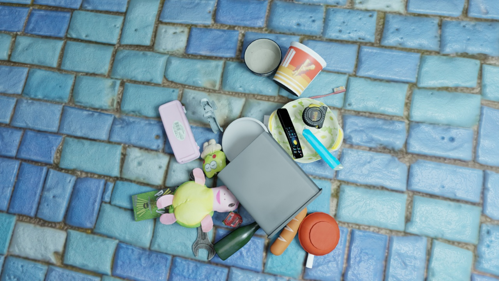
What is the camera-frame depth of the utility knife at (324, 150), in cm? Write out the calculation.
Edges: (302, 130), (340, 170)
Physical size parallel to the image plane ~ 15.2 cm
Size in the image = sqrt((340 - 302)**2 + (170 - 130)**2) = 55 px
Focal length ~ 360 px
Depth = focal length * physical size / size in the image = 360 * 15.2 / 55 = 99.5 cm
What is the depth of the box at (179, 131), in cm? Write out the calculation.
Edges: (168, 102), (190, 161)
Physical size parallel to the image plane ~ 19.7 cm
Size in the image = sqrt((190 - 168)**2 + (161 - 102)**2) = 63 px
Depth = focal length * physical size / size in the image = 360 * 19.7 / 63 = 112.6 cm
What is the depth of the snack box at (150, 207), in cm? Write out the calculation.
Edges: (132, 196), (177, 187)
Physical size parallel to the image plane ~ 14.2 cm
Size in the image = sqrt((177 - 132)**2 + (196 - 187)**2) = 46 px
Depth = focal length * physical size / size in the image = 360 * 14.2 / 46 = 111.1 cm
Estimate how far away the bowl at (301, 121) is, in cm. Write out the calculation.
Edges: (279, 144), (333, 114)
Physical size parallel to the image plane ~ 18.2 cm
Size in the image = sqrt((333 - 279)**2 + (144 - 114)**2) = 62 px
Depth = focal length * physical size / size in the image = 360 * 18.2 / 62 = 105.7 cm
